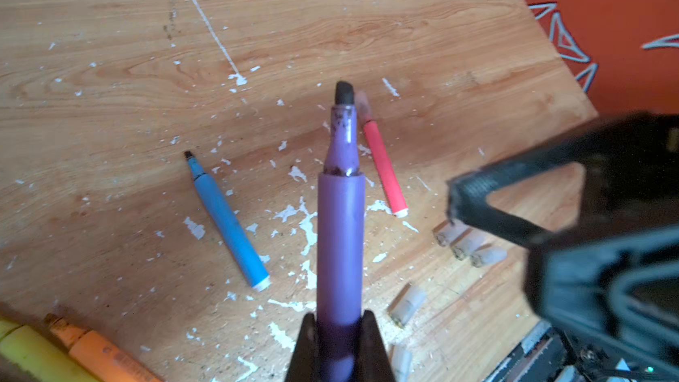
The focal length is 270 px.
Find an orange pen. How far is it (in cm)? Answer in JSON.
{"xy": [114, 367], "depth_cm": 17.2}
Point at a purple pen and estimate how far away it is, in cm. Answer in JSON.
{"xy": [342, 179], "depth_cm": 8.0}
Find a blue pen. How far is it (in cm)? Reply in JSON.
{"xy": [209, 193], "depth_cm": 22.2}
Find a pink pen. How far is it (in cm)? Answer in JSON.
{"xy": [398, 207], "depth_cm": 27.4}
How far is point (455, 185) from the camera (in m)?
0.111
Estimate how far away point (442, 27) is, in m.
0.402
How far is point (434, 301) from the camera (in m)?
0.266
